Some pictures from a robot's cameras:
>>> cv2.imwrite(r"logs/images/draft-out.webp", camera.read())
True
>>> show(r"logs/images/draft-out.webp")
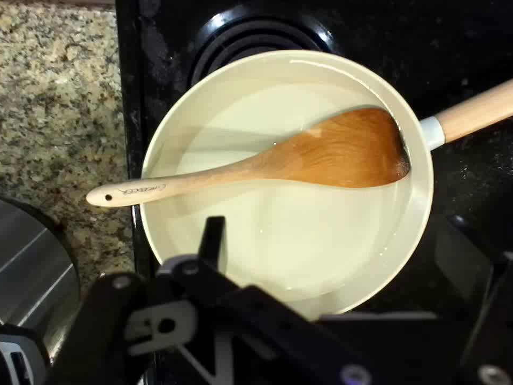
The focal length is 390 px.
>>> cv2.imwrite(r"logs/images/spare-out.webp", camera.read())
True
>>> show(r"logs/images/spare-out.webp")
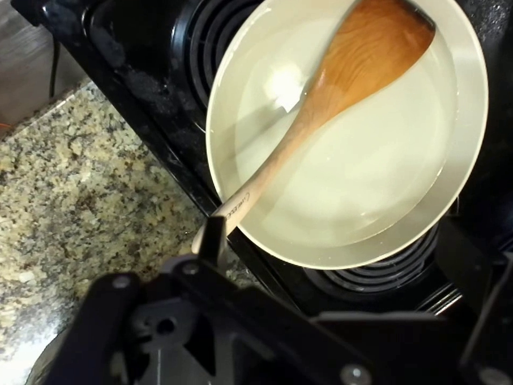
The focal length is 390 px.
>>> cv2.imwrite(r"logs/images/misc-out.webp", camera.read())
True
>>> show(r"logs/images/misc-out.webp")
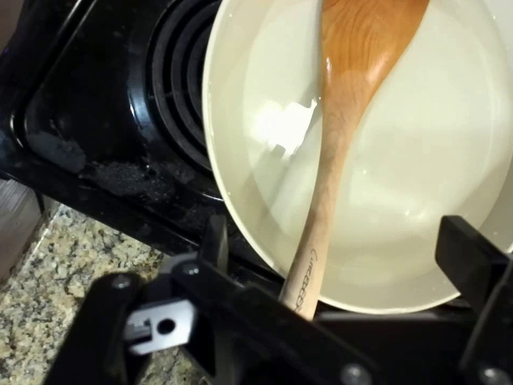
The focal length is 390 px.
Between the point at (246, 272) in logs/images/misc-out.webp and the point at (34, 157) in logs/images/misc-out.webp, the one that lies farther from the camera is the point at (246, 272) in logs/images/misc-out.webp.
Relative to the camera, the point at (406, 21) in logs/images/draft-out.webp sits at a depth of 16.0 inches.
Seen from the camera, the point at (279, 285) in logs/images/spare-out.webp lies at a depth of 18.7 inches.
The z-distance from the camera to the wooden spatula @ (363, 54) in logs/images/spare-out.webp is 14.9 inches.
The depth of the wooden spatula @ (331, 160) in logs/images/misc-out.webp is 10.3 inches.
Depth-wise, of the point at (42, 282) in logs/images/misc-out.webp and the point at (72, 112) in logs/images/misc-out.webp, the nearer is the point at (72, 112) in logs/images/misc-out.webp.
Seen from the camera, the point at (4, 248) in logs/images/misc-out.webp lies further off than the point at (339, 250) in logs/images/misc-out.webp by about 29.7 inches.
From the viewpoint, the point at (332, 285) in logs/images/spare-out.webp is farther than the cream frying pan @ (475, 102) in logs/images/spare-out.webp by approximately 3.6 inches.
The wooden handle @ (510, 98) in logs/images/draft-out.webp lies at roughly 15.0 inches from the camera.
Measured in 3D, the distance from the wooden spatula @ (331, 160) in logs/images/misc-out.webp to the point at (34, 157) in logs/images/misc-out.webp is 7.8 inches.
